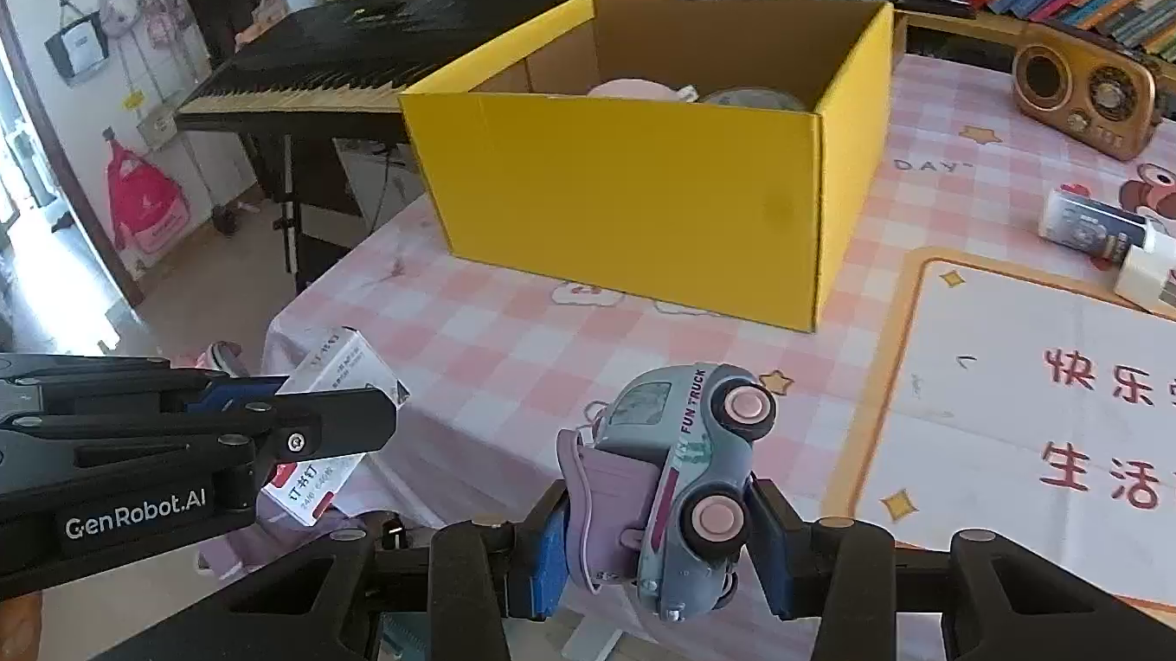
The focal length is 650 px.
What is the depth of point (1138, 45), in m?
0.527
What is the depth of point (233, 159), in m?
2.113
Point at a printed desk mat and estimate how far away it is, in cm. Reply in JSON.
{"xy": [1115, 423], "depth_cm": 25.1}
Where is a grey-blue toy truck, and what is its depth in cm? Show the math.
Position in the image: (683, 484)
Opposite edges: (558, 462), (747, 504)
Size in pixels = sqrt((747 - 558)^2 + (504 - 462)^2) = 194 px
Physical size ≈ 3.9 cm
Depth = focal length * physical size / size in pixels = 650 * 3.9 / 194 = 13.1 cm
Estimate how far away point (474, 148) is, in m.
0.333
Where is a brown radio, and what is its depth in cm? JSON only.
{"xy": [1087, 97], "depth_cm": 42.0}
